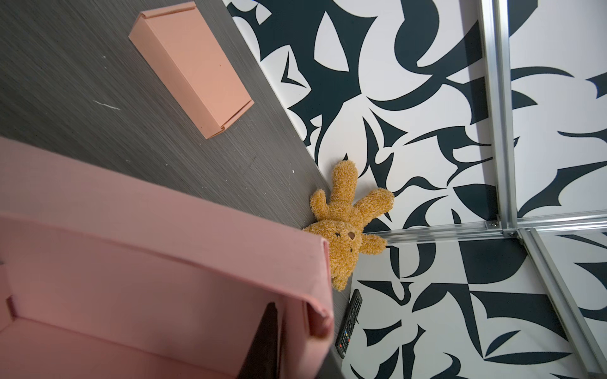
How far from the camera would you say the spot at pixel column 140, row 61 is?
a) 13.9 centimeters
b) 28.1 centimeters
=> b) 28.1 centimeters
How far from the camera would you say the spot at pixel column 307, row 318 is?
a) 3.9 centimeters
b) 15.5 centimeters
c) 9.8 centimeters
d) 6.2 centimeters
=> d) 6.2 centimeters
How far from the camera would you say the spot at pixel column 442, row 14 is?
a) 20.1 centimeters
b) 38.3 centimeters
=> b) 38.3 centimeters
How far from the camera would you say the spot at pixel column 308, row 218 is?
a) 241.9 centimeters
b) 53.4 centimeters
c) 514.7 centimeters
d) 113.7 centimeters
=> b) 53.4 centimeters
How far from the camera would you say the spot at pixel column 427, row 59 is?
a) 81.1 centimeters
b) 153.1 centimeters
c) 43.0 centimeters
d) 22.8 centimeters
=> c) 43.0 centimeters
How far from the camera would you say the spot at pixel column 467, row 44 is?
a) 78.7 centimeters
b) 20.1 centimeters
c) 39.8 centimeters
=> c) 39.8 centimeters
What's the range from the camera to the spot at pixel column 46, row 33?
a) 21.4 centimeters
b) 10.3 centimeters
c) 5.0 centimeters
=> a) 21.4 centimeters
